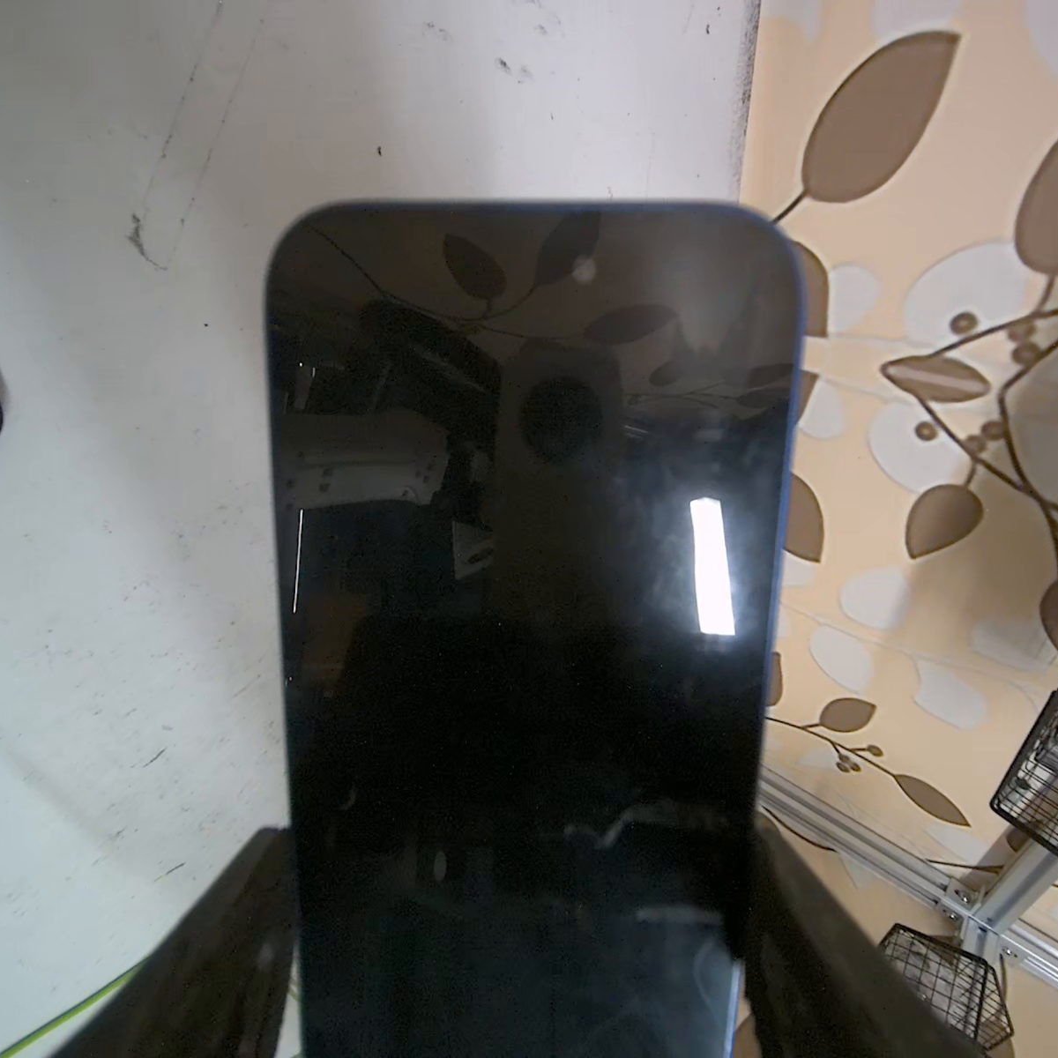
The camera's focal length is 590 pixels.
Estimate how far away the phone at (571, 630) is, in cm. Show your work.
True span ~ 7.0 cm
Edge pixels: (282, 630), (771, 630)
Span in pixels = 771 - 282 = 489 px
Distance = focal length * true span / span in pixels = 590 * 7.0 / 489 = 8.4 cm
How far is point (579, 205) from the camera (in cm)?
7.4
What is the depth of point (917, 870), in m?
0.759
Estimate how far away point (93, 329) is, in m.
0.175
